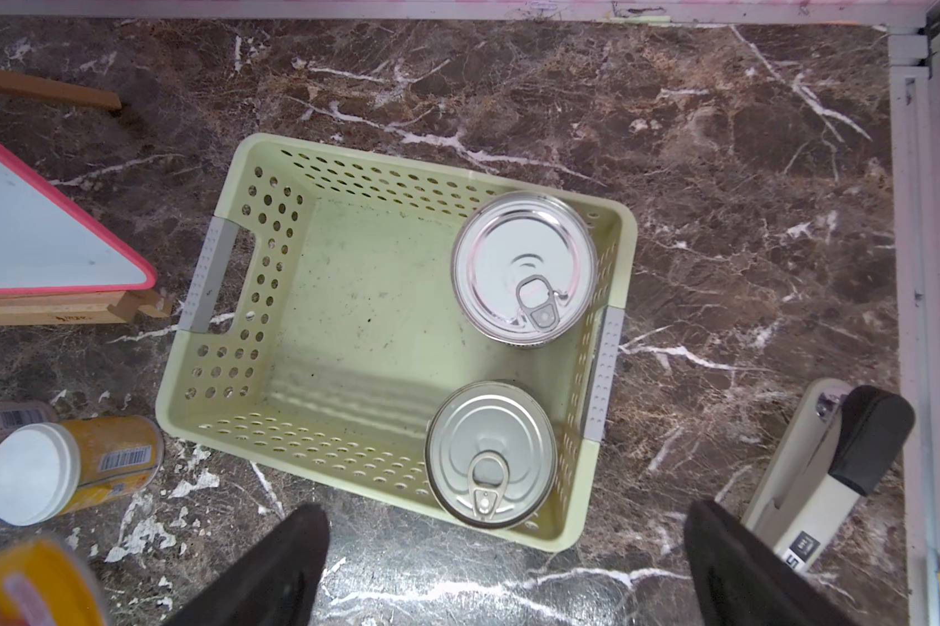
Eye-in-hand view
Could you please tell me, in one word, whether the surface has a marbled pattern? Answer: Yes
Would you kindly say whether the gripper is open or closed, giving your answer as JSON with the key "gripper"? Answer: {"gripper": "open"}
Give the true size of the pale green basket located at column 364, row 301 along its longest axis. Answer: Physically, the pale green basket located at column 364, row 301 is about 30.1 cm in length.
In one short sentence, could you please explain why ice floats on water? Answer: Ice floats because it is less dense than liquid water.
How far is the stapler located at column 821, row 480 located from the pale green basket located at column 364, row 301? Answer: The 3D distance between the stapler located at column 821, row 480 and the pale green basket located at column 364, row 301 comes to 36.8 cm.
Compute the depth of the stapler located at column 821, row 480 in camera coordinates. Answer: The camera sees the stapler located at column 821, row 480 at a depth of 24.8 cm.
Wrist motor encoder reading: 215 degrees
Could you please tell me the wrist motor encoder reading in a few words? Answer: 215 degrees
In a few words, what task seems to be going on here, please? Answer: Moving cans into or out of a container
